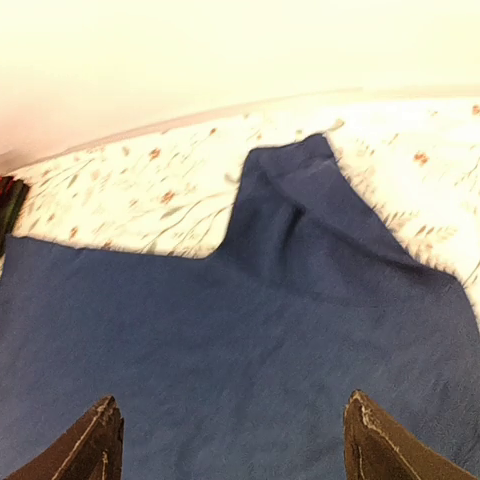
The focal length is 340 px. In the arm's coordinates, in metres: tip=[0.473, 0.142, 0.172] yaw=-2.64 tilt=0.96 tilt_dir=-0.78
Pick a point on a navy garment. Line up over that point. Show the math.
Navy garment: at (231, 355)
Where the gripper would land: (318, 398)
Offset right in the image ≈ -0.068 m
Offset up in the image ≈ 0.038 m
Image right, in the arm's axes = (cos(yaw), sin(yaw)) = (cos(-2.64), sin(-2.64)) = (-0.877, -0.481)
Image up, in the arm's axes = (-sin(yaw), cos(yaw)) = (0.481, -0.877)
Move = offset right × image right + offset up × image up = -0.068 × (-0.877, -0.481) + 0.038 × (0.481, -0.877) = (0.078, -0.001) m
Goal = tip + move = (0.473, 0.142) + (0.078, -0.001) = (0.551, 0.141) m
Length of the move = √(0.078² + (-0.001)²) = 0.078 m
Lined up before the move (within 0.02 m)? 0.078 ≥ 0.02, so no
